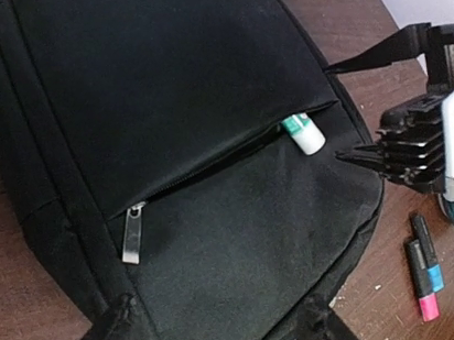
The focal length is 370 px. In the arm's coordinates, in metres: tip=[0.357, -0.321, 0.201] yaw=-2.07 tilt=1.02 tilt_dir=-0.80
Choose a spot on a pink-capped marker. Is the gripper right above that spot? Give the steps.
Pink-capped marker: pixel (413, 252)
Where the gripper would land: (106, 307)
Error right in the picture ~ 0.355 m
Error up in the picture ~ 0.059 m
Picture right, in the arm's axes = (cos(yaw), sin(yaw)) = (cos(-2.07), sin(-2.07)) = (-0.479, -0.878)
Picture up, in the arm's axes = (-sin(yaw), cos(yaw)) = (0.878, -0.479)
Move = error right * picture right + error up * picture up = 0.355 * (-0.479, -0.878) + 0.059 * (0.878, -0.479) = (-0.118, -0.340) m
Goal = tip + move = (0.357, -0.321) + (-0.118, -0.340) = (0.239, -0.661) m
Distance to move = sqrt((-0.118)**2 + (-0.340)**2) = 0.360 m
Lined up (within 0.02 m)? 0.360 >= 0.02, so no
